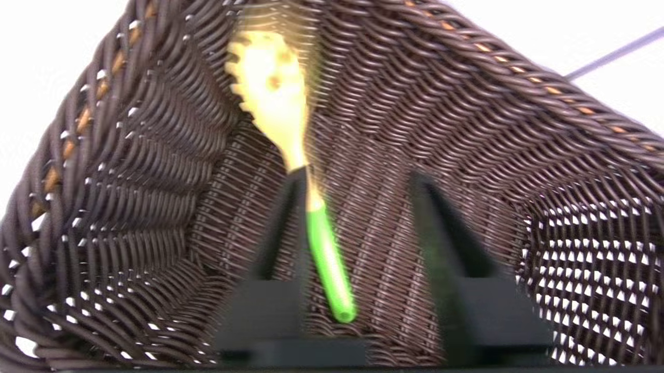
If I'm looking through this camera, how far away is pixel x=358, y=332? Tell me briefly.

Approximately 22.3 centimeters.

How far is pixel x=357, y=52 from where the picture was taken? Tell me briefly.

Roughly 18.9 centimeters from the viewpoint.

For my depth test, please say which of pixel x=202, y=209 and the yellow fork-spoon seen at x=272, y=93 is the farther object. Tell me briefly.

Pixel x=202, y=209 is further.

